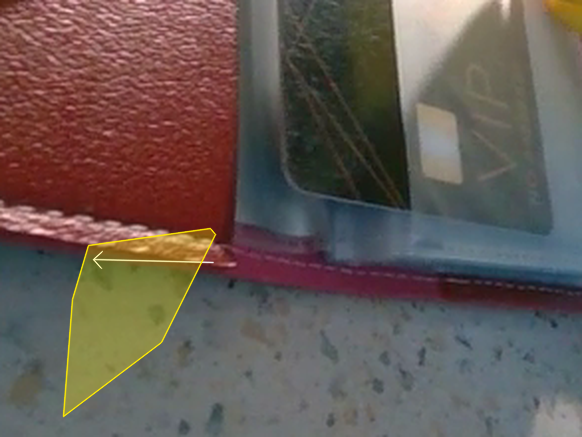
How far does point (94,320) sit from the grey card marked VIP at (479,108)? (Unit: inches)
About 2.6 inches.
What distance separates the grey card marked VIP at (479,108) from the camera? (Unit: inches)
Roughly 4.6 inches from the viewpoint.
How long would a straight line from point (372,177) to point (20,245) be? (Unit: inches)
I'd say 1.7 inches.
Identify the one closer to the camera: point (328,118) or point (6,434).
The nearer one is point (6,434).
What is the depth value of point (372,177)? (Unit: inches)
3.8 inches.
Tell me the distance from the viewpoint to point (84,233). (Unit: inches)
Somewhere near 3.1 inches.
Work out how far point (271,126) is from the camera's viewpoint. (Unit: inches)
Looks like 3.7 inches.
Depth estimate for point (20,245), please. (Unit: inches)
The camera is 3.0 inches from point (20,245).
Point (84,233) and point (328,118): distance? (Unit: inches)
I get 1.3 inches.
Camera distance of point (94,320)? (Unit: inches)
3.2 inches, roughly.
